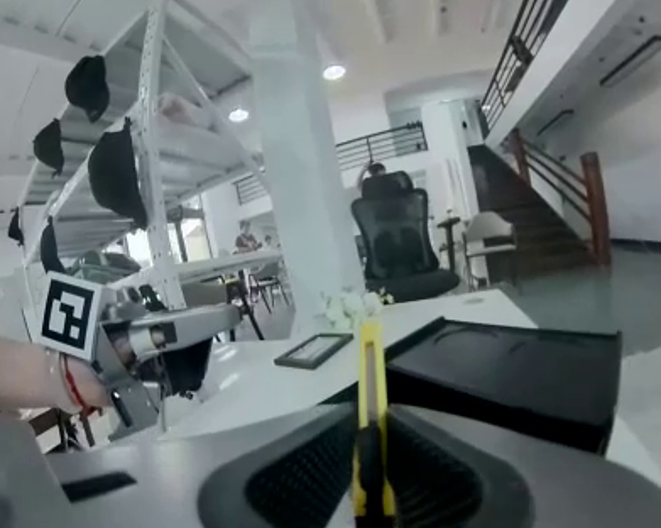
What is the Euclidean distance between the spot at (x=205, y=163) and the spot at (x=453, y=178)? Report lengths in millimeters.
about 2564 mm
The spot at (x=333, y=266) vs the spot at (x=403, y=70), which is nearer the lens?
the spot at (x=333, y=266)
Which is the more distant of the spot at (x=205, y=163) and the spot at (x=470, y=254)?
the spot at (x=470, y=254)
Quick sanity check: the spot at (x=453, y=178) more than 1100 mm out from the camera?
yes
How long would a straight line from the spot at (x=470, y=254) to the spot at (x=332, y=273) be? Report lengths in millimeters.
about 1731 mm
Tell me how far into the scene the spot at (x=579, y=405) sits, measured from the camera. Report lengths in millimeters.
about 117 mm
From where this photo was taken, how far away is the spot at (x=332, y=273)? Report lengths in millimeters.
about 882 mm
